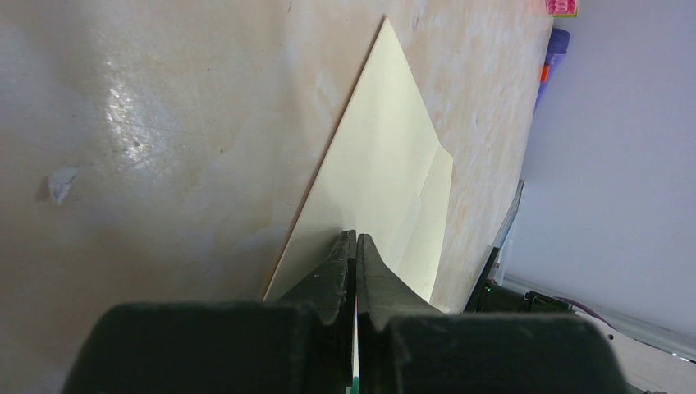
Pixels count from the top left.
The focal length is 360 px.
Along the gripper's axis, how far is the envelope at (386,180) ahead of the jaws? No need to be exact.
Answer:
Roughly 4 centimeters ahead of the tips.
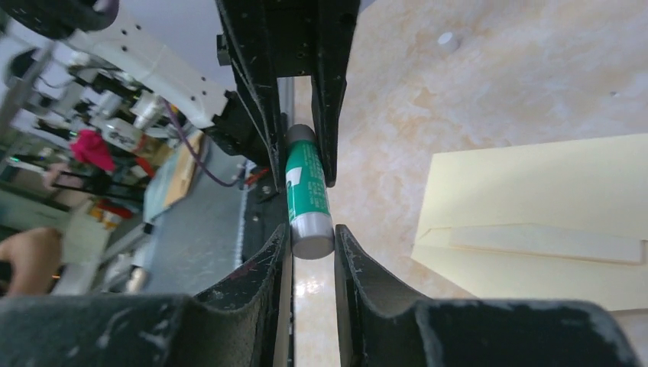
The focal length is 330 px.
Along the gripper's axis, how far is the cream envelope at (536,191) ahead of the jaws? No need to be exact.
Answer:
Roughly 11 centimeters ahead of the tips.
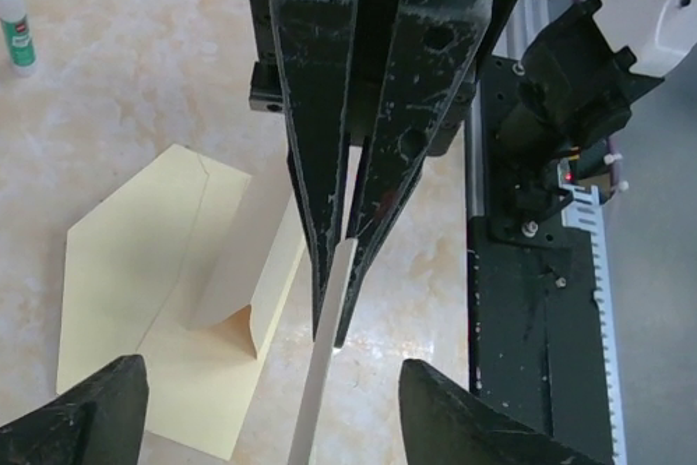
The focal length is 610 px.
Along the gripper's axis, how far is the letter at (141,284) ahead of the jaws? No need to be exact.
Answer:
Roughly 21 centimeters ahead of the tips.
